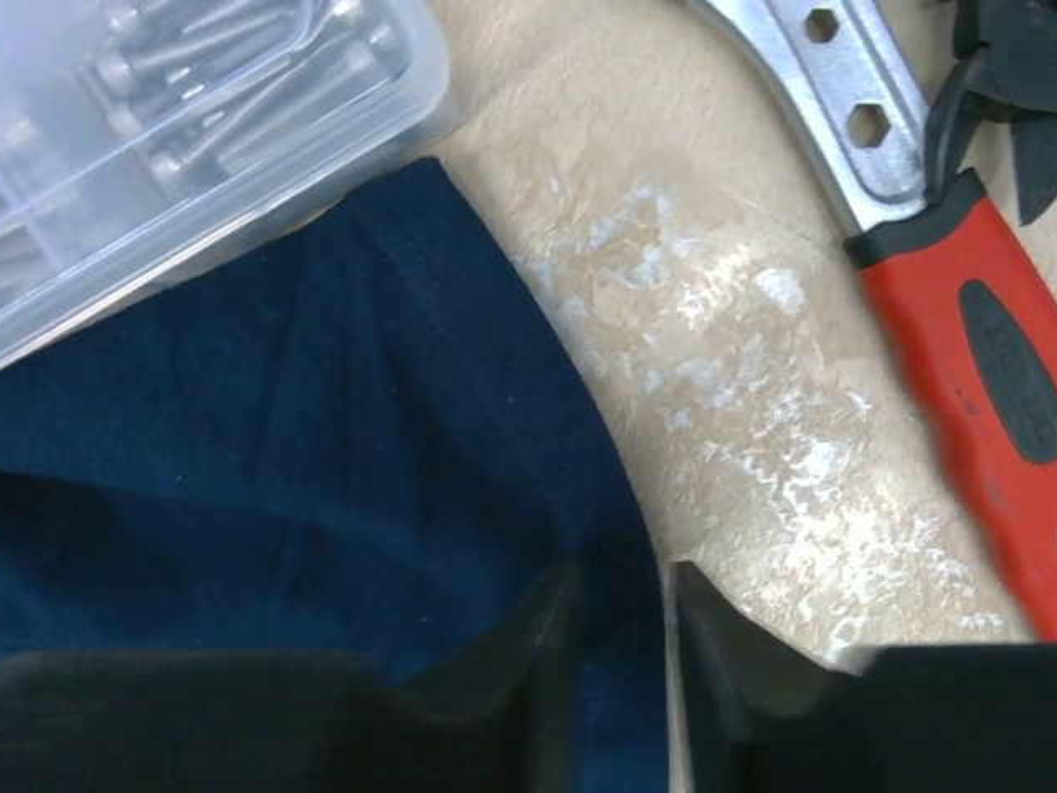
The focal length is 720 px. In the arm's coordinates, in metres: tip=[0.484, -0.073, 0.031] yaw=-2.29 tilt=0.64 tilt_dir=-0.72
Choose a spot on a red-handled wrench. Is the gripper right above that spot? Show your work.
Red-handled wrench: pixel (1013, 397)
Going straight down, the gripper lands at: (625, 571)
Gap right in the picture ≈ 0.078 m
Gap up in the picture ≈ 0.038 m
Picture right, in the arm's axes = (cos(yaw), sin(yaw)) = (cos(-2.29), sin(-2.29)) = (-0.659, -0.752)
Picture up, in the arm's axes = (-sin(yaw), cos(yaw)) = (0.752, -0.659)
Move = gap right × picture right + gap up × picture up = 0.078 × (-0.659, -0.752) + 0.038 × (0.752, -0.659) = (-0.023, -0.084) m
Target = tip + move = (0.484, -0.073) + (-0.023, -0.084) = (0.461, -0.157) m
Length of the move = √((-0.023)² + (-0.084)²) = 0.087 m
Lined up (within 0.02 m)? 0.087 ≥ 0.02, so no
